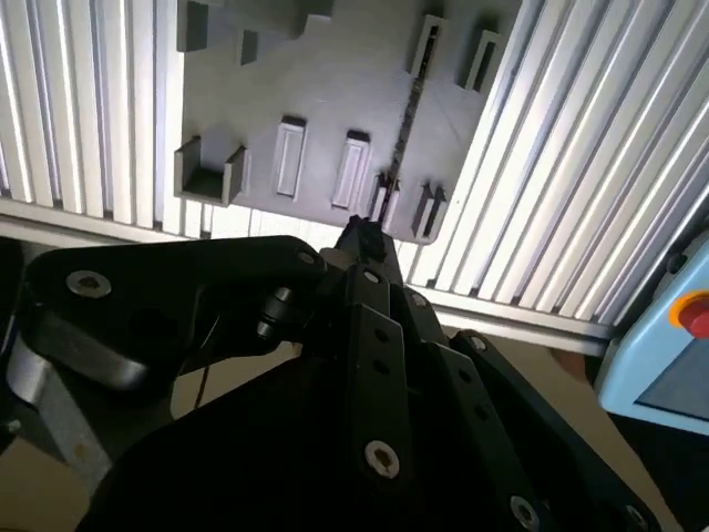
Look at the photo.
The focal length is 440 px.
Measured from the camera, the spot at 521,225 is 35.6 cm away.
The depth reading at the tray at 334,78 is 29.4 cm.
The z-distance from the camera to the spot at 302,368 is 8.5 cm.
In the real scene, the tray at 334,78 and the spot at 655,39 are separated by 21.3 cm, point to point.
